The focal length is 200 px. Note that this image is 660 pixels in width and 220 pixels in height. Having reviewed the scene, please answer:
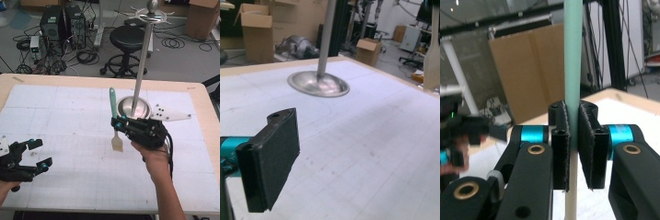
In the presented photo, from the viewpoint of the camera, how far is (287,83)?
46.2 centimetres

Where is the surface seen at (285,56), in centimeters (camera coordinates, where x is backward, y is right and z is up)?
(-254.2, -53.7, 66.3)

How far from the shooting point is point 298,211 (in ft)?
0.655

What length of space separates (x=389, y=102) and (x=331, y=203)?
31.4cm

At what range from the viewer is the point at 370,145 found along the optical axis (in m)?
0.308

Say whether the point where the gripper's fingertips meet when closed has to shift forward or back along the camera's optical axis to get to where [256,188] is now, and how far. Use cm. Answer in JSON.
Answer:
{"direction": "back", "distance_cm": 4.3}

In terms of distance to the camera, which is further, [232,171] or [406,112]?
[406,112]

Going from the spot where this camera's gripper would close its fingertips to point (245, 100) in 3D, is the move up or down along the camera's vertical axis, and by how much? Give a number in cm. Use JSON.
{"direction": "up", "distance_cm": 2.4}

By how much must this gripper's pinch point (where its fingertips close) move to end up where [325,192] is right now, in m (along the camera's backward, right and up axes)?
(-0.112, -0.028, -0.084)

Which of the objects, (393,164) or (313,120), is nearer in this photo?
(393,164)

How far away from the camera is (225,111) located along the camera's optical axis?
331 mm

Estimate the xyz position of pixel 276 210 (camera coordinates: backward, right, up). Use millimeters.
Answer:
(-199, -51, -97)

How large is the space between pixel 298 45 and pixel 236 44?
66.3 centimetres

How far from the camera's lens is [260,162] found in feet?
0.218

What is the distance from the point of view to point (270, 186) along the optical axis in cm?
7.3

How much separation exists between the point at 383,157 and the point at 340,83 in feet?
0.836

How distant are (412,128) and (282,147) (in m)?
0.343

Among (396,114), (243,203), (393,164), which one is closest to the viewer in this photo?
(243,203)

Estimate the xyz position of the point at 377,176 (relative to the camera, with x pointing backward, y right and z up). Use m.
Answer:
(-0.253, 0.062, -0.086)

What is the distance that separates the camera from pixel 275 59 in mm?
2417

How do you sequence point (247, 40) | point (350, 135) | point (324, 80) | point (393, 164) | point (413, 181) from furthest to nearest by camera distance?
point (247, 40) → point (324, 80) → point (350, 135) → point (393, 164) → point (413, 181)

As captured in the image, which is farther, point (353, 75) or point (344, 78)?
point (353, 75)

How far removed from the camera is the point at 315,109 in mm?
379

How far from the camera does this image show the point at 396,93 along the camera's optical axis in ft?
1.732

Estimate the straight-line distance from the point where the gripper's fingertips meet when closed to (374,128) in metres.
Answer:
0.250

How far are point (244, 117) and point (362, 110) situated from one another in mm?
215

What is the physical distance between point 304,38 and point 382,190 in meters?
2.508
